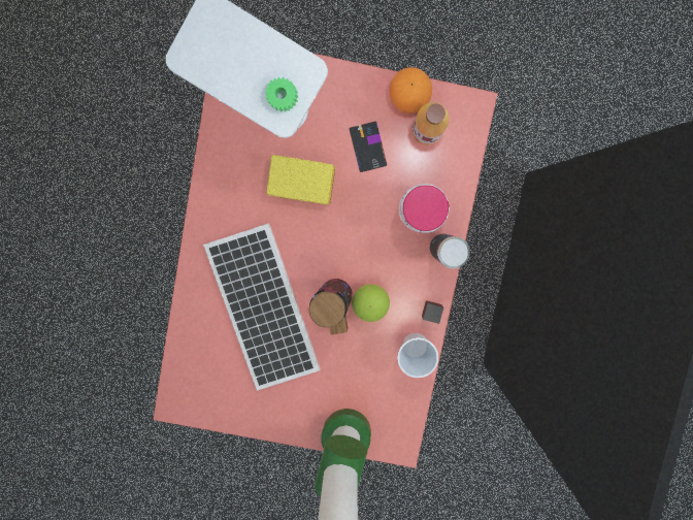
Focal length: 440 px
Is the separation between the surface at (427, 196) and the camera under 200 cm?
yes
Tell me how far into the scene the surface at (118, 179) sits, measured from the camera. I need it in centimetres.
Along the camera's viewing axis, the surface at (118, 179) is 178.7 cm out.
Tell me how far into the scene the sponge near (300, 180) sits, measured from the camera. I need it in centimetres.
Along the camera's viewing axis, the sponge near (300, 180) is 81.1 cm out.
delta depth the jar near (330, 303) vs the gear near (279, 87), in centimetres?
With the gear near (279, 87) set to zero depth, the jar near (330, 303) sits at 12.9 cm.
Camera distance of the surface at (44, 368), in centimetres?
From the viewpoint of this photo, the surface at (44, 368) is 188.5 cm away.
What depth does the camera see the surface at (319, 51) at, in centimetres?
The camera is separated from the surface at (319, 51) by 167.7 cm.
